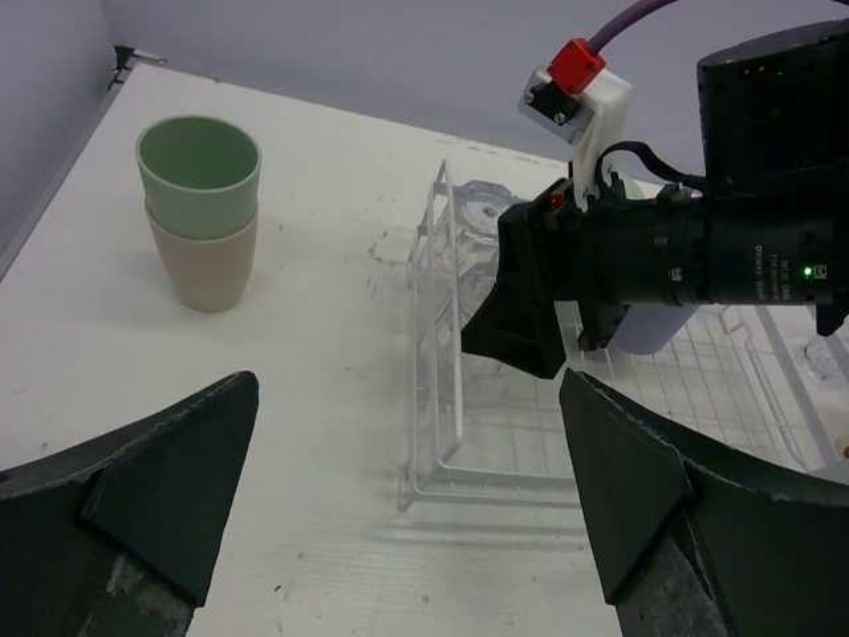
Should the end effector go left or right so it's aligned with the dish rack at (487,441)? Right
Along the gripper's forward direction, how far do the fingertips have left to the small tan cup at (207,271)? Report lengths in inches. 8.1 inches
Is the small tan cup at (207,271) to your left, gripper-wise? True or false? True
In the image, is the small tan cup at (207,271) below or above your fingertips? Above
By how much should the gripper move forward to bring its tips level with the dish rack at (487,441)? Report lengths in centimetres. 13.9 centimetres
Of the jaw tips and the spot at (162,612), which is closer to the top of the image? The jaw tips
